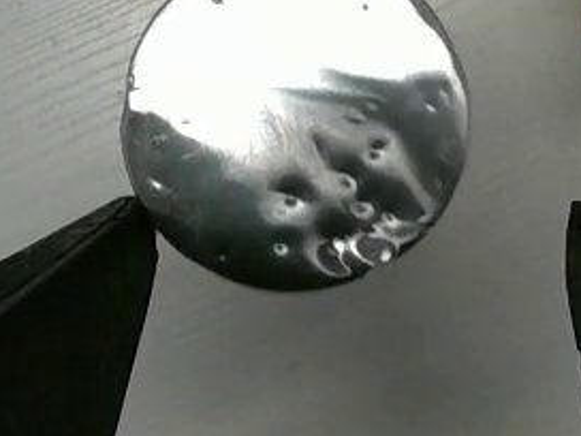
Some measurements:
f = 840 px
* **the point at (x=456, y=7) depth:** 10.8 in
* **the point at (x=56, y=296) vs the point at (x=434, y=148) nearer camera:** the point at (x=56, y=296)
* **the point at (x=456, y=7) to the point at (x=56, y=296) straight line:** 7.9 in
